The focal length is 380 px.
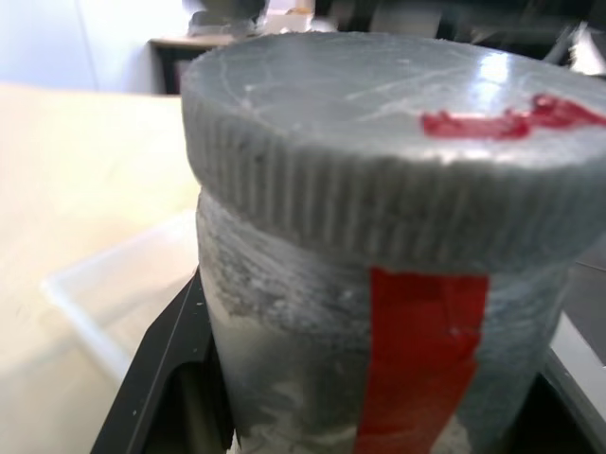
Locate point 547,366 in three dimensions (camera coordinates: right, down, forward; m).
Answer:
(0.042, 0.024, 0.064)

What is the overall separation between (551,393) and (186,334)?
6.2cm

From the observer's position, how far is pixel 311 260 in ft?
0.172

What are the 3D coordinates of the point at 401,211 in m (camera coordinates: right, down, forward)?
(0.012, -0.002, 0.045)

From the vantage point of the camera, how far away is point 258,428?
6.2 centimetres

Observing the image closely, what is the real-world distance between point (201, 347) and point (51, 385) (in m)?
0.163

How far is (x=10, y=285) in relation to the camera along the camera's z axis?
0.739 ft

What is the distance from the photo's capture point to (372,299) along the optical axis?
53 millimetres

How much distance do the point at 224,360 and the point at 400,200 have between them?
0.039 metres

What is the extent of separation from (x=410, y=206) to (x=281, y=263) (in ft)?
0.066

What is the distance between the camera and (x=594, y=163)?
4.5 cm

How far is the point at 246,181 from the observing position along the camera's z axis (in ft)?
0.165

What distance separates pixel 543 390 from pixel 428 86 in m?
0.055

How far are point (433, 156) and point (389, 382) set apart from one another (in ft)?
0.118

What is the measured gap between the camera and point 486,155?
0.143 feet

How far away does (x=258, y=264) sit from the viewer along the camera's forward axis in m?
0.056

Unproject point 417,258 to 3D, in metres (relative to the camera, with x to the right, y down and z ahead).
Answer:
(0.015, 0.004, 0.049)

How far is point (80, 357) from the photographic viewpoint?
7.38 inches
